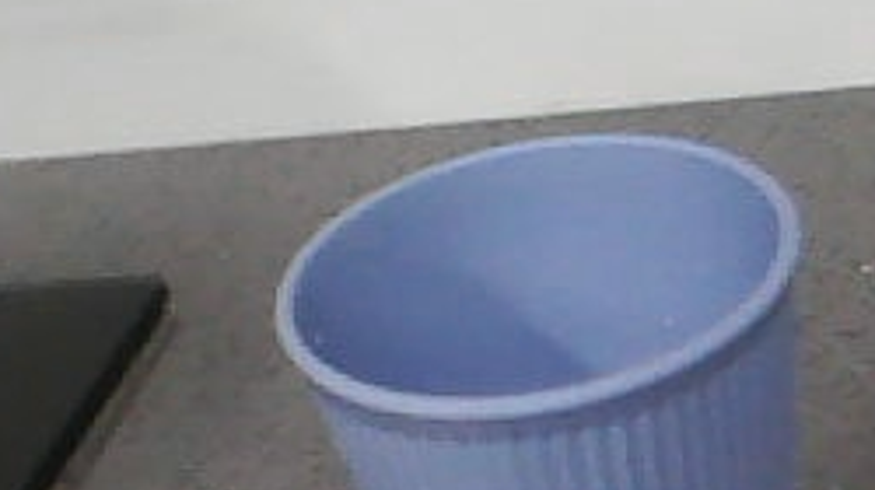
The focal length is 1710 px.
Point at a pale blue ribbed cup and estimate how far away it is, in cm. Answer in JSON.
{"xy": [544, 337], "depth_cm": 31.2}
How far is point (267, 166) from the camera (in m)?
0.564
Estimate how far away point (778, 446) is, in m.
0.261
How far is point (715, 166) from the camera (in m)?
0.285
